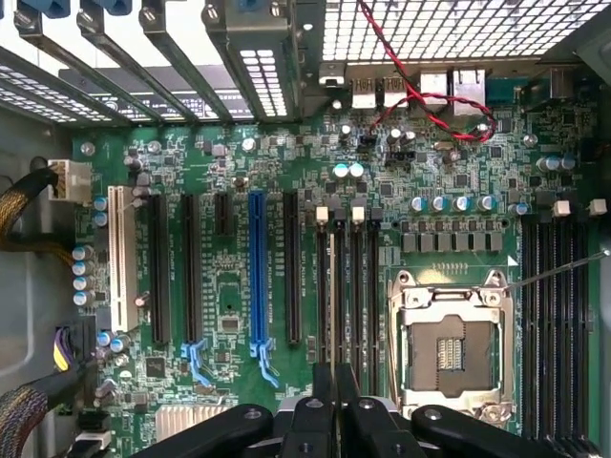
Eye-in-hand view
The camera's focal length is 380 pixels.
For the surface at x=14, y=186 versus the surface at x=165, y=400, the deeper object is the surface at x=165, y=400.
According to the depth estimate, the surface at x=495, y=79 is twenty-one centimetres from the camera.
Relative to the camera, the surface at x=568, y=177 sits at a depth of twenty-three centimetres.
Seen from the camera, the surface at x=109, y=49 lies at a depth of thirteen centimetres.
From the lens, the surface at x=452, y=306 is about twenty-two centimetres away.
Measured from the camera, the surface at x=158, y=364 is twenty-three centimetres away.
